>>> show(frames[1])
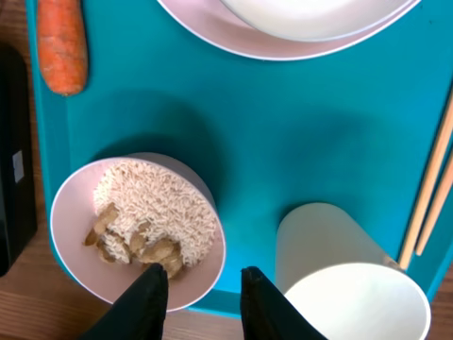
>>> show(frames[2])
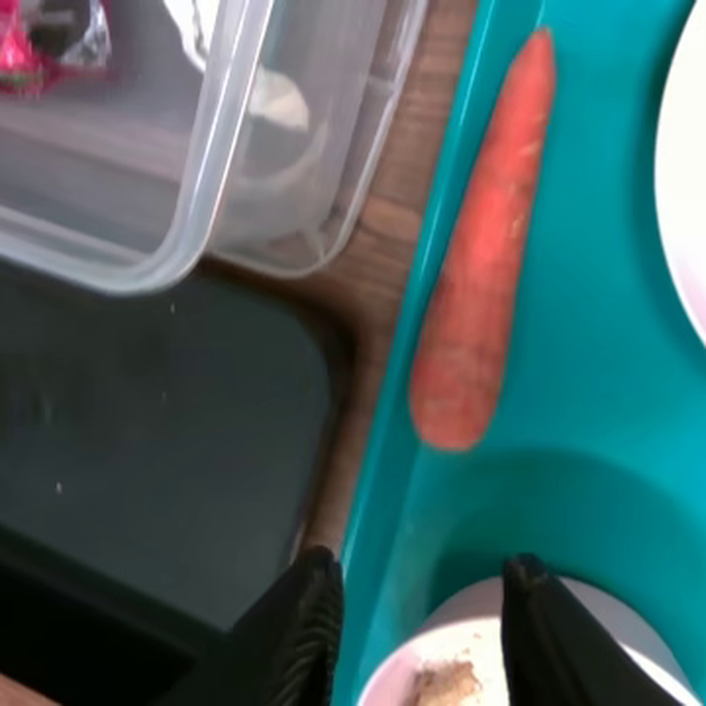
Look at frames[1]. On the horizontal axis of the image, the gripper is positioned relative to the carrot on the right.
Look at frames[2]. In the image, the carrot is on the right.
